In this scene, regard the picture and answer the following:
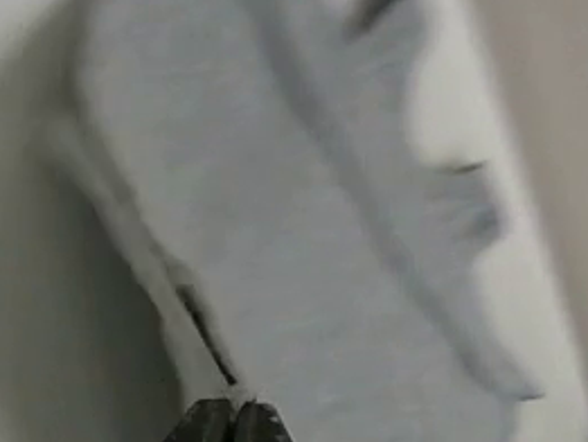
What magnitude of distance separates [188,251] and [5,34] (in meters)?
0.092

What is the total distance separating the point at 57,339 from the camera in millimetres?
254

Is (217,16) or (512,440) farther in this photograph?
(512,440)

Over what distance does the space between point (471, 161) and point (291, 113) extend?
0.216m

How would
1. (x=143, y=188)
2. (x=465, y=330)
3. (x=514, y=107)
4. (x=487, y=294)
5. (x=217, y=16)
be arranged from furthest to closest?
(x=514, y=107), (x=487, y=294), (x=465, y=330), (x=217, y=16), (x=143, y=188)

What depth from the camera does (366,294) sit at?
16.36 inches

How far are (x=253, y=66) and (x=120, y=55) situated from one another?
0.246 ft

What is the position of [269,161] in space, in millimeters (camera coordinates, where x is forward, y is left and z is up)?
(351, 10, 23)

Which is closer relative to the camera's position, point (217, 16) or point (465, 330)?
point (217, 16)

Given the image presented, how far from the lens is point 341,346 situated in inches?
15.40

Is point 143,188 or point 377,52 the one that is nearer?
point 143,188

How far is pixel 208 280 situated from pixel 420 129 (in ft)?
0.698

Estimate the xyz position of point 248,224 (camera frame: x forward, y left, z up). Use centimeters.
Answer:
(33.4, 1.7, -0.2)

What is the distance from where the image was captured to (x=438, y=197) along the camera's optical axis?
1.618 feet

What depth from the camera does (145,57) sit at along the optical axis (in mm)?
293

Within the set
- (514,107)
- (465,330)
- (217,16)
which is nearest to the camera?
(217,16)

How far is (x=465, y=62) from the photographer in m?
0.547

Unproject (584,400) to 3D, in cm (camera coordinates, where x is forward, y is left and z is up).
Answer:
(77.9, -25.9, -16.0)

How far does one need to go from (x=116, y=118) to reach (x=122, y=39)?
1.05 inches

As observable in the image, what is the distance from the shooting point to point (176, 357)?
286mm

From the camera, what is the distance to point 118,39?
0.283 meters

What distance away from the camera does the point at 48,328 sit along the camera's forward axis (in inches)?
9.89

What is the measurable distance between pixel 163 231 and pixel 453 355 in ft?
0.865
